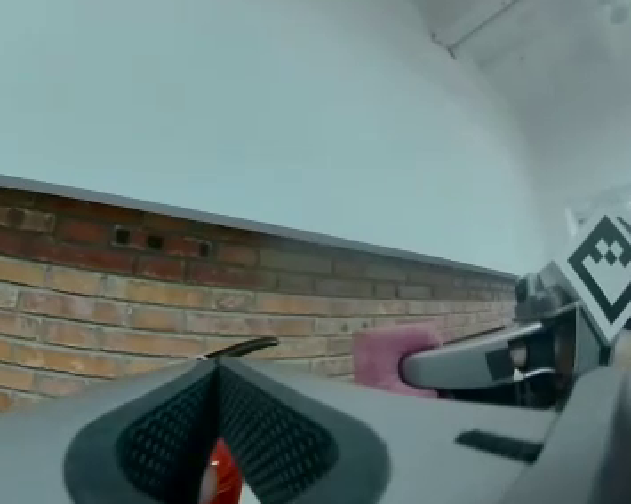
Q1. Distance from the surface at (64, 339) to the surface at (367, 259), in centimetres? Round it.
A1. 88 cm

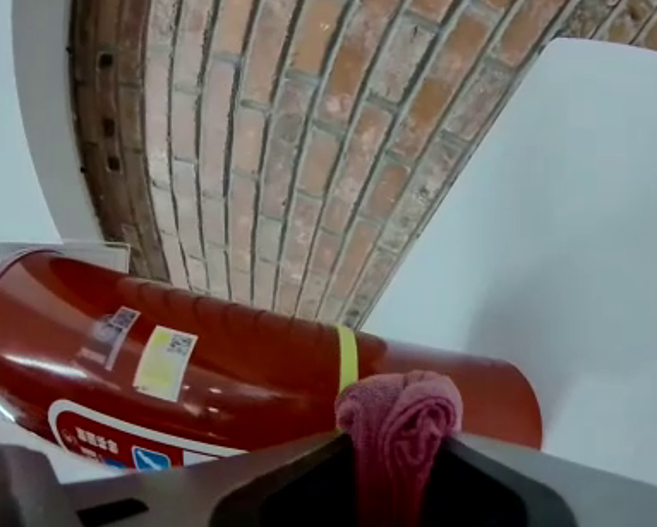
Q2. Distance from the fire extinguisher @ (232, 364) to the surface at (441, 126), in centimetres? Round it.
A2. 39 cm

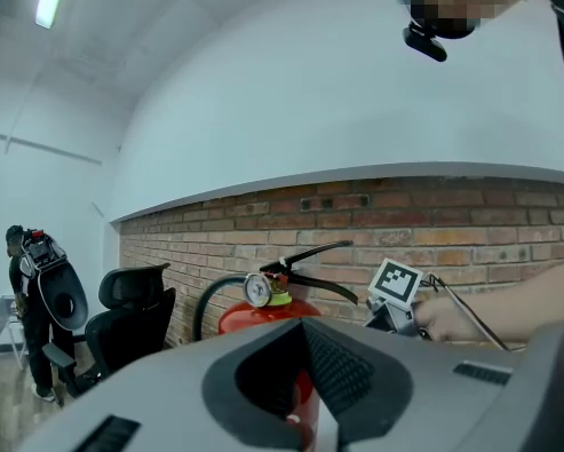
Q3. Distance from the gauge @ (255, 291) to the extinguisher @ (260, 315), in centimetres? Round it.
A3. 3 cm

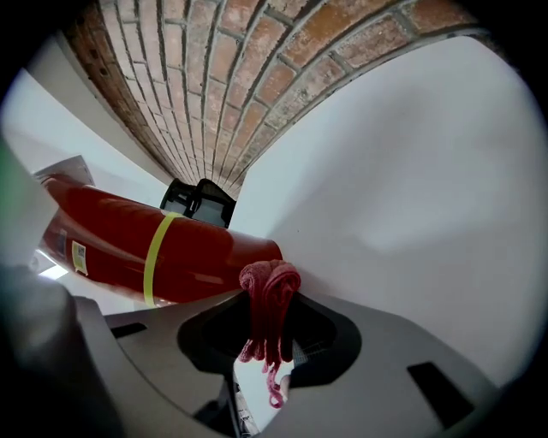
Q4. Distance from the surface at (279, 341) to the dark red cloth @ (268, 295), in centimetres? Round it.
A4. 4 cm

